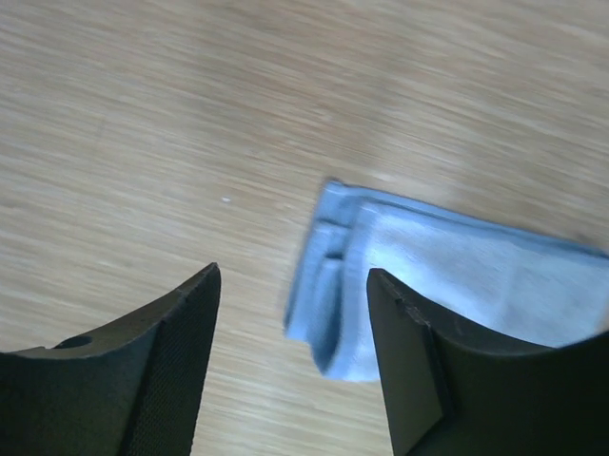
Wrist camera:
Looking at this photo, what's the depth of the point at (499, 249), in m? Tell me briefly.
The camera is separated from the point at (499, 249) by 0.296 metres.
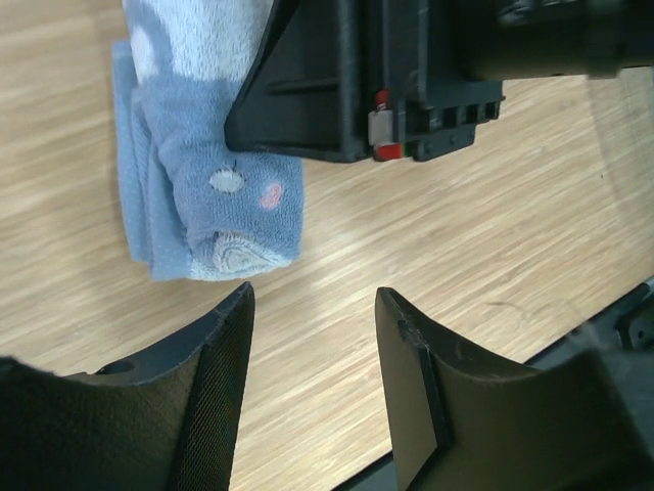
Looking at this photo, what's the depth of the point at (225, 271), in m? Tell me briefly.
The camera is separated from the point at (225, 271) by 0.182 metres.
